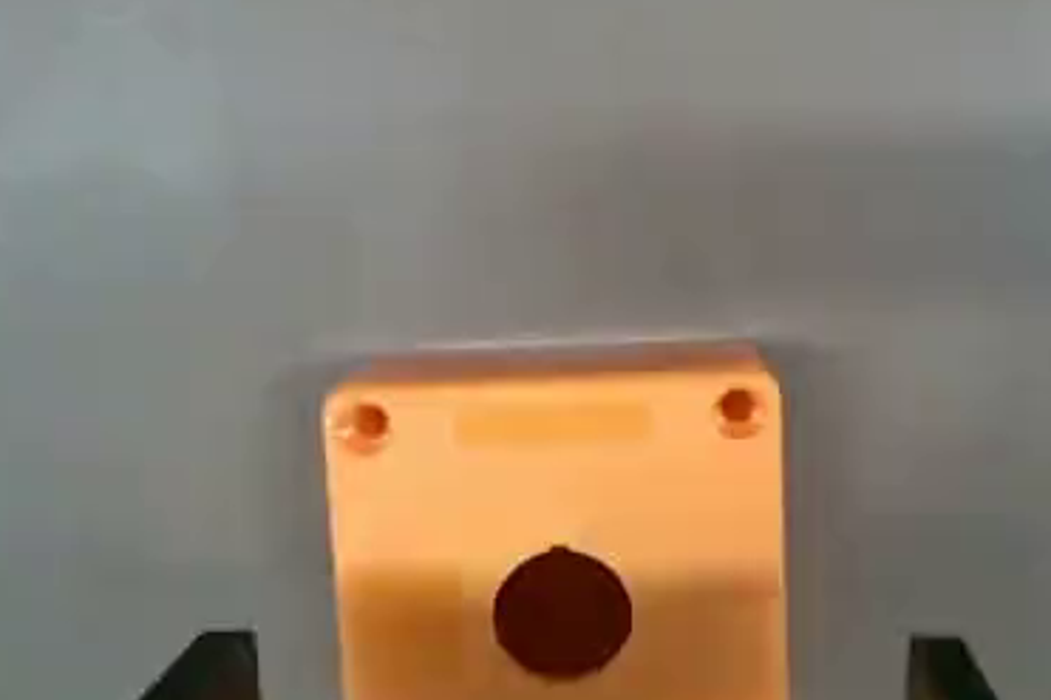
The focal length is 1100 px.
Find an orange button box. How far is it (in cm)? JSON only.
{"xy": [553, 596], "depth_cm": 17.5}
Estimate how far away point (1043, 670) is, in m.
0.205
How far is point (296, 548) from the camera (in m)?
0.200
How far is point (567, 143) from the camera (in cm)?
19.2
